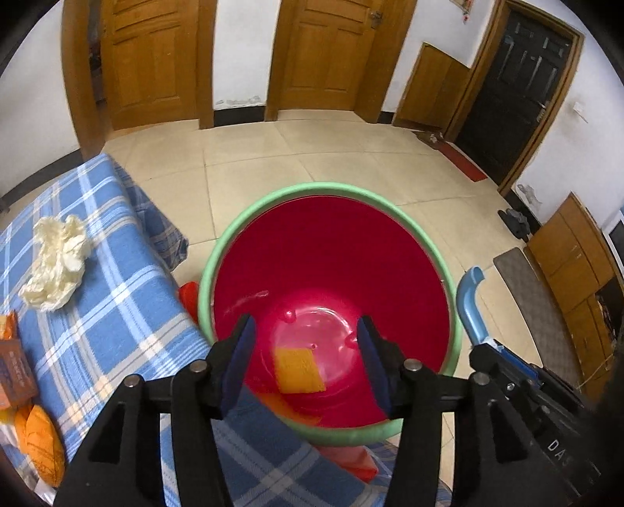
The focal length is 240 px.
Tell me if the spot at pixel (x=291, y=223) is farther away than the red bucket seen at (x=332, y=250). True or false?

false

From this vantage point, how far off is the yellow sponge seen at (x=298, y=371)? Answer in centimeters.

around 35 cm

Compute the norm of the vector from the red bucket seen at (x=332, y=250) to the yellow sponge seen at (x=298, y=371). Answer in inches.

around 8 in

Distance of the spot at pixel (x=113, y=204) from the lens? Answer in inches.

around 7 in

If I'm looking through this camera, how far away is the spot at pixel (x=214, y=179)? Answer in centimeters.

around 104 cm

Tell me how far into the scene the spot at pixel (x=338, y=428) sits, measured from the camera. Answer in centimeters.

around 13 cm

